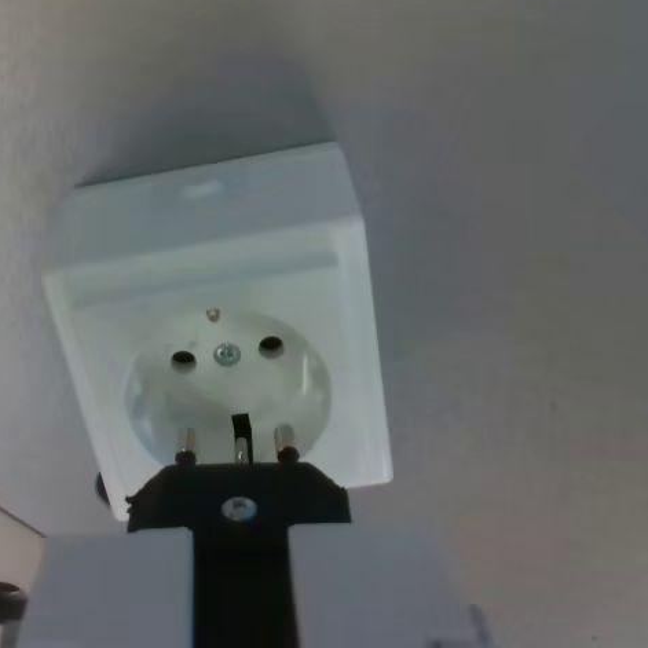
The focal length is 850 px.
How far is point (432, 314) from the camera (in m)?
0.209
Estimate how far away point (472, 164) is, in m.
0.191
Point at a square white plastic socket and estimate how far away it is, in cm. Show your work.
Pixel: (209, 293)
Edges: (65, 354), (373, 311)
Apparent size = sqrt((373 - 65)^2 + (354 - 311)^2) = 311 px
True size ≈ 5.8 cm
Depth = focal length * true size / apparent size = 850 * 5.8 / 311 = 15.9 cm
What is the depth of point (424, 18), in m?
0.177
